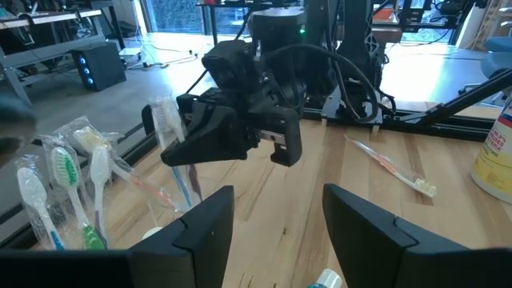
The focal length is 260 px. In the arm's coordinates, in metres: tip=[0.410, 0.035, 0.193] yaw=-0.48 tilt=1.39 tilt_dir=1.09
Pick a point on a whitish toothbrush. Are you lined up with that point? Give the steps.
Whitish toothbrush: at (100, 161)
Going straight down, the gripper lands: below the image
Error right in the image ~ -0.144 m
Error up in the image ~ 0.097 m
Image right, in the arm's axes = (cos(yaw), sin(yaw)) = (cos(-0.48), sin(-0.48)) = (0.887, -0.462)
Image up, in the arm's axes = (-sin(yaw), cos(yaw)) = (0.462, 0.887)
Move = error right * image right + error up * image up = -0.144 * (0.887, -0.462) + 0.097 * (0.462, 0.887) = (-0.083, 0.153) m
Target = tip + move = (0.410, 0.035) + (-0.083, 0.153) = (0.327, 0.188) m
Distance to move = sqrt((-0.083)**2 + 0.153**2) = 0.174 m
Lined up (within 0.02 m)? 0.174 >= 0.02, so no
